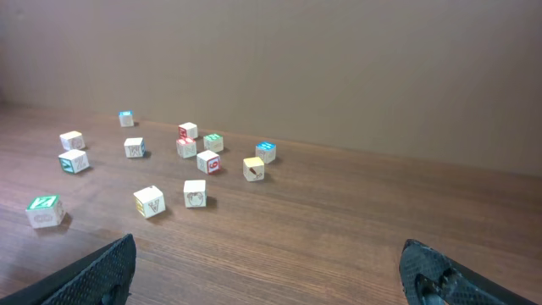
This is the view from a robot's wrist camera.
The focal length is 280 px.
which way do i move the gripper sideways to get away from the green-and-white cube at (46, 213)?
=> right
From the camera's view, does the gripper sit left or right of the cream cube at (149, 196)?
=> right
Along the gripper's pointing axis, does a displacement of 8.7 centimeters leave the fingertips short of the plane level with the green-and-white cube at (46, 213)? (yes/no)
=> yes
